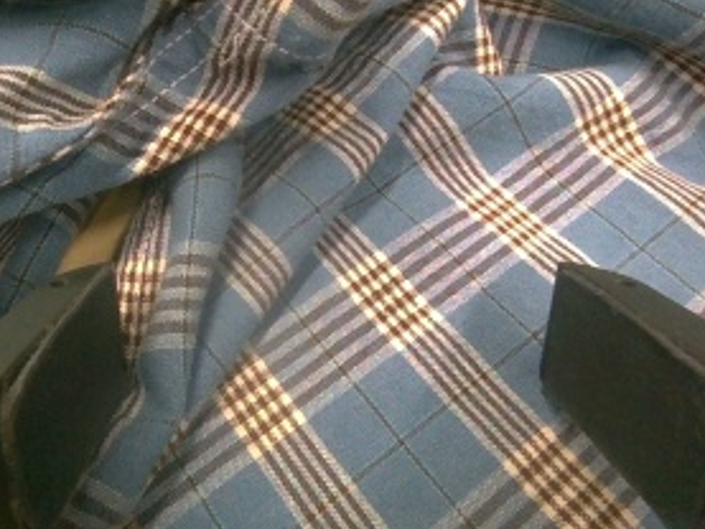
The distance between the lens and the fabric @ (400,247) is 11.9 centimetres.
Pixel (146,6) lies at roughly 8.5 centimetres from the camera.
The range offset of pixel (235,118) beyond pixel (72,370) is 2.4 centimetres.
